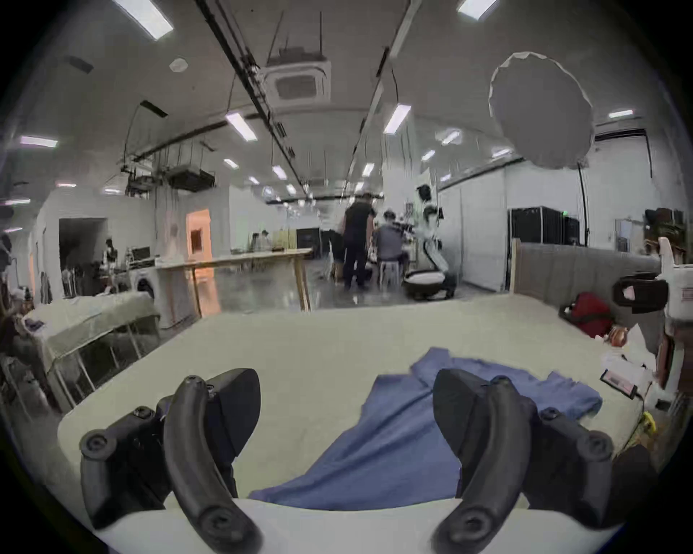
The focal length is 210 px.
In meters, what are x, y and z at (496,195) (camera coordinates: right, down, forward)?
(2.127, -1.171, 2.252)

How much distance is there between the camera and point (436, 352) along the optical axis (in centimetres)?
60.5

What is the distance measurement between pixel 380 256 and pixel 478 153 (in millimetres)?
7998

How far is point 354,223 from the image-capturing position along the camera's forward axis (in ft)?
9.73

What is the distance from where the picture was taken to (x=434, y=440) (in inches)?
11.12

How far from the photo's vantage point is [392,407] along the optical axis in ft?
1.27

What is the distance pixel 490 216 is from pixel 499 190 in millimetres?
427

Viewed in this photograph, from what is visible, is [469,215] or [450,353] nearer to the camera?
[450,353]

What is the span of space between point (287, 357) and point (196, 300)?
2.54 meters

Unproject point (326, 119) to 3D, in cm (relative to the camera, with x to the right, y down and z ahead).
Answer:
(-67.2, -530.7, 553.0)

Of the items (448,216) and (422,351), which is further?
(448,216)

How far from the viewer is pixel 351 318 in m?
0.98

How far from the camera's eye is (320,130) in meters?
6.21

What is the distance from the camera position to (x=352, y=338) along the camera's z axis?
775mm

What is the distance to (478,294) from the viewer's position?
2.60 meters

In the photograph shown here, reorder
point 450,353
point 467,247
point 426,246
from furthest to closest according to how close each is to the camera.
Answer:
point 467,247, point 426,246, point 450,353

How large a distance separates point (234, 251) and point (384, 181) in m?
5.41

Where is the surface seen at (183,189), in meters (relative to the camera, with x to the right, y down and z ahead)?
(-5.530, -2.990, 5.074)

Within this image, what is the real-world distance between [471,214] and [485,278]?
3.509 feet

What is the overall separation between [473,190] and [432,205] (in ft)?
3.65

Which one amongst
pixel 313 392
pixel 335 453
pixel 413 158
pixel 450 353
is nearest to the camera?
pixel 335 453

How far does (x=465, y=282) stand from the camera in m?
3.23

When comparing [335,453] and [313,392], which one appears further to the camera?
[313,392]
